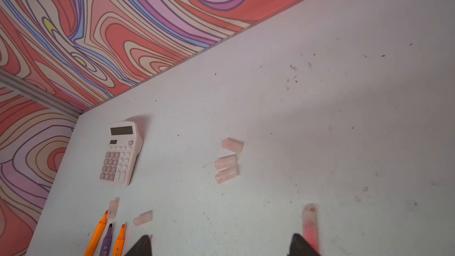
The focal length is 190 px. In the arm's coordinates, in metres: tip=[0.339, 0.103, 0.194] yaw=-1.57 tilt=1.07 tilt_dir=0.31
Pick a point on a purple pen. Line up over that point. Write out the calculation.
Purple pen: pixel (107, 240)
Spot straight below the gripper: (287, 248)
Offset right in the image ≈ -0.356 m
Offset up in the image ≈ 0.022 m
Image right, in the arm's axes = (cos(yaw), sin(yaw)) = (cos(-1.57), sin(-1.57)) = (0.001, -1.000)
Image up, in the arm's axes = (-sin(yaw), cos(yaw)) = (1.000, 0.001)
Move = offset right × image right + offset up × image up = -0.356 × (0.001, -1.000) + 0.022 × (1.000, 0.001) = (0.022, 0.356) m
New position = tip + move = (0.339, 0.103) + (0.022, 0.356) = (0.361, 0.459) m
Length of the move = √(0.022² + 0.356²) = 0.357 m
Lined up before moving (within 0.02 m)? 0.357 ≥ 0.02, so no
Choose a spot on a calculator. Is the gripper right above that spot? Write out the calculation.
Calculator: pixel (126, 142)
Spot straight below the gripper: (287, 248)
Offset right in the image ≈ -0.336 m
Offset up in the image ≈ 0.221 m
Image right, in the arm's axes = (cos(yaw), sin(yaw)) = (cos(-1.57), sin(-1.57)) = (0.001, -1.000)
Image up, in the arm's axes = (-sin(yaw), cos(yaw)) = (1.000, 0.001)
Move = offset right × image right + offset up × image up = -0.336 × (0.001, -1.000) + 0.221 × (1.000, 0.001) = (0.221, 0.336) m
New position = tip + move = (0.339, 0.103) + (0.221, 0.336) = (0.560, 0.439) m
Length of the move = √(0.221² + 0.336²) = 0.402 m
Lined up (within 0.02 m)? 0.402 ≥ 0.02, so no
